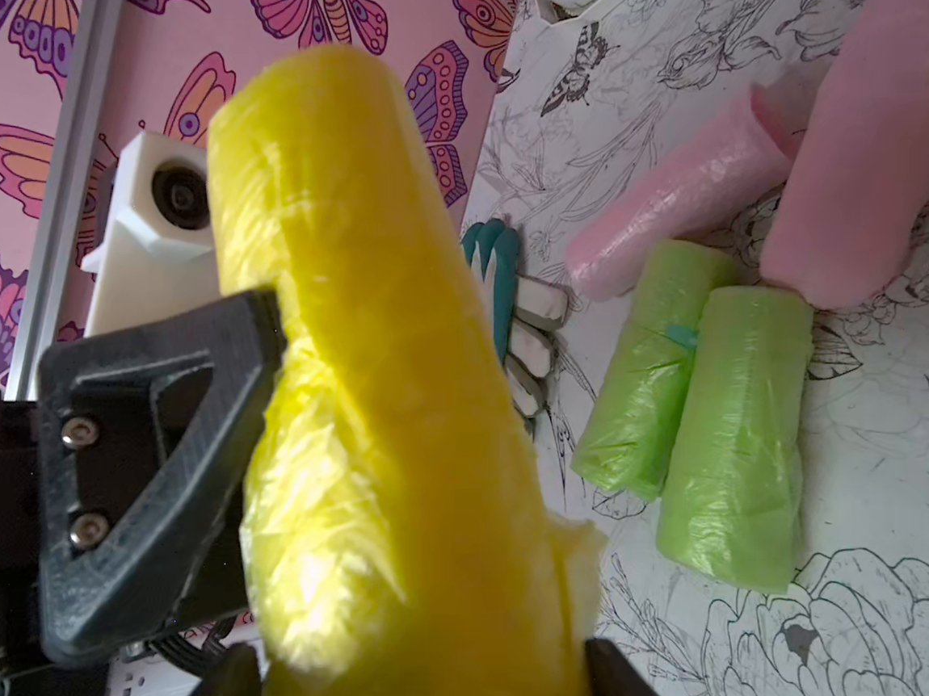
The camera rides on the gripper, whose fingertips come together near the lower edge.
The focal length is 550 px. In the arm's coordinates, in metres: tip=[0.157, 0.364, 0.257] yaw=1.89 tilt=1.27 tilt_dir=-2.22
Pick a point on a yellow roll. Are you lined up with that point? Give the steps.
Yellow roll: at (422, 587)
Spot straight below the gripper: (419, 675)
Offset right in the picture ≈ 0.023 m
Offset up in the picture ≈ 0.011 m
Picture right, in the arm's axes = (cos(yaw), sin(yaw)) = (cos(1.89), sin(1.89)) = (-0.314, 0.949)
Picture up, in the arm's axes = (-sin(yaw), cos(yaw)) = (-0.949, -0.314)
Move = offset right × picture right + offset up × picture up = 0.023 × (-0.314, 0.949) + 0.011 × (-0.949, -0.314) = (-0.018, 0.018) m
Target = tip + move = (0.157, 0.364) + (-0.018, 0.018) = (0.139, 0.382) m
Length of the move = √((-0.018)² + 0.018²) = 0.025 m
Lined up (within 0.02 m)? 0.025 ≥ 0.02, so no
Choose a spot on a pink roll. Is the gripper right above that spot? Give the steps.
Pink roll: at (901, 93)
Spot straight below the gripper: (419, 675)
Offset right in the picture ≈ 0.048 m
Offset up in the picture ≈ 0.204 m
Picture right, in the arm's axes = (cos(yaw), sin(yaw)) = (cos(1.89), sin(1.89)) = (-0.314, 0.949)
Picture up, in the arm's axes = (-sin(yaw), cos(yaw)) = (-0.949, -0.314)
Move = offset right × picture right + offset up × picture up = 0.048 × (-0.314, 0.949) + 0.204 × (-0.949, -0.314) = (-0.209, -0.019) m
Target = tip + move = (0.157, 0.364) + (-0.209, -0.019) = (-0.052, 0.345) m
Length of the move = √((-0.209)² + (-0.019)²) = 0.210 m
Lined up (within 0.02 m)? 0.210 ≥ 0.02, so no
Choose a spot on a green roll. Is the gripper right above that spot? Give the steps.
Green roll: at (626, 439)
Spot straight below the gripper: (419, 675)
Offset right in the picture ≈ -0.114 m, after correcting for the viewing angle (in raw pixels, the point is right of the landing spot)
Offset up in the picture ≈ 0.105 m
Picture right, in the arm's axes = (cos(yaw), sin(yaw)) = (cos(1.89), sin(1.89)) = (-0.314, 0.949)
Picture up, in the arm's axes = (-sin(yaw), cos(yaw)) = (-0.949, -0.314)
Move = offset right × picture right + offset up × picture up = -0.114 × (-0.314, 0.949) + 0.105 × (-0.949, -0.314) = (-0.064, -0.141) m
Target = tip + move = (0.157, 0.364) + (-0.064, -0.141) = (0.093, 0.223) m
Length of the move = √((-0.064)² + (-0.141)²) = 0.155 m
Lined up (within 0.02 m)? 0.155 ≥ 0.02, so no
